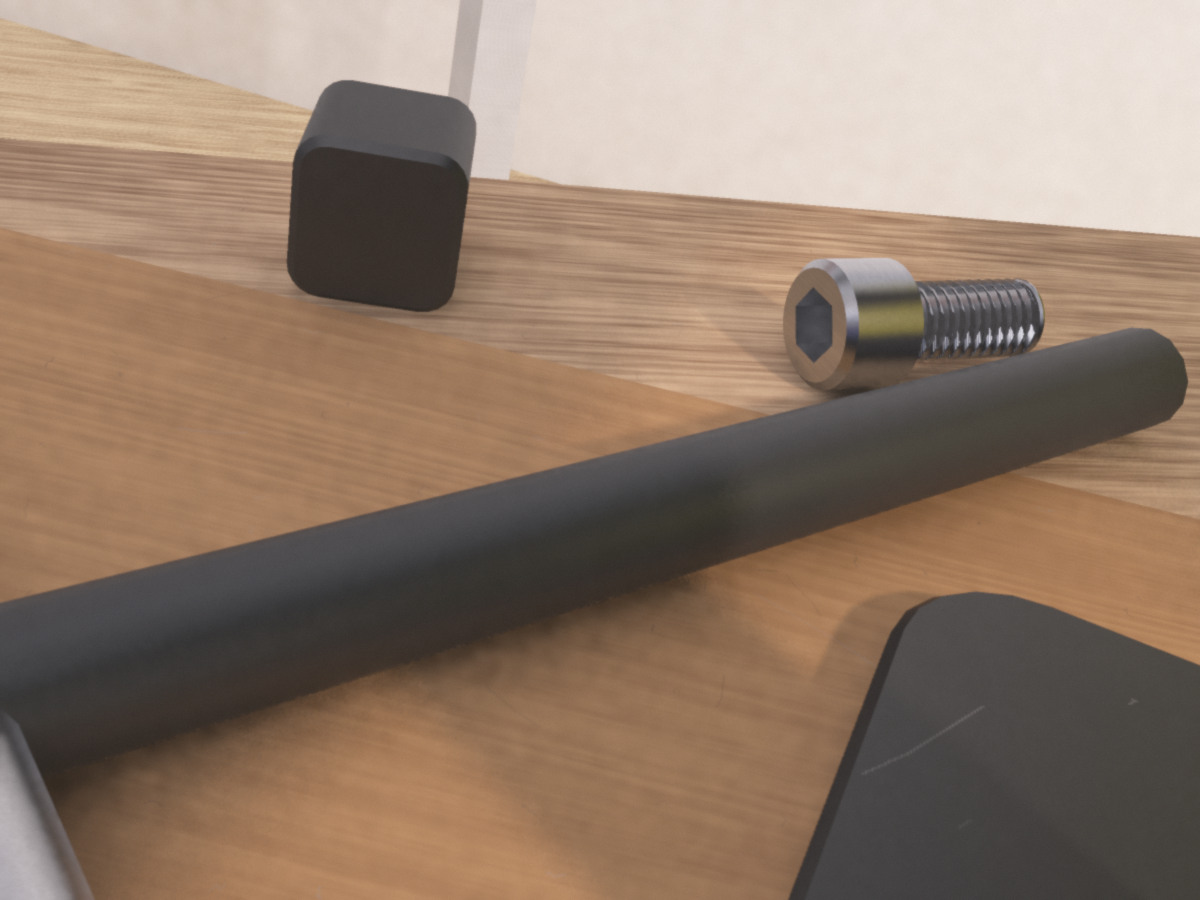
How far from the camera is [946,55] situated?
2287mm

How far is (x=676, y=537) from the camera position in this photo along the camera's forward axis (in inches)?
9.22

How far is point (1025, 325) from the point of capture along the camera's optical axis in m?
0.33

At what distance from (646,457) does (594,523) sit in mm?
20

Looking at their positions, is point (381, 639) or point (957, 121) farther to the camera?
point (957, 121)

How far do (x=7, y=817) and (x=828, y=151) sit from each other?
2.39 metres

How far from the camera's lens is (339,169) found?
0.30m

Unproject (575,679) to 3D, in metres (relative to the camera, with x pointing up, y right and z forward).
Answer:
(-0.038, -0.004, 0.226)

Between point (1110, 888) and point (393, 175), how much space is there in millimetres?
201

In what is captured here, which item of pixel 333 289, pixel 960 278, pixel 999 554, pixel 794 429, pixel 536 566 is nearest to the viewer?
pixel 536 566

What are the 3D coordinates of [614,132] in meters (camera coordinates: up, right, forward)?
(0.594, 0.027, 2.524)

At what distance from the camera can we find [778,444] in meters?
0.25

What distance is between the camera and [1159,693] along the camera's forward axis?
236 mm

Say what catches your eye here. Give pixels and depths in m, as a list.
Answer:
- bolt (899, 321): 0.309 m

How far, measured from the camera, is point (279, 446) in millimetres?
265

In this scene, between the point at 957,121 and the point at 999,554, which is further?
the point at 957,121

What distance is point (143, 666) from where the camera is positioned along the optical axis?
0.18m

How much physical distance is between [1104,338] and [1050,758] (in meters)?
0.14
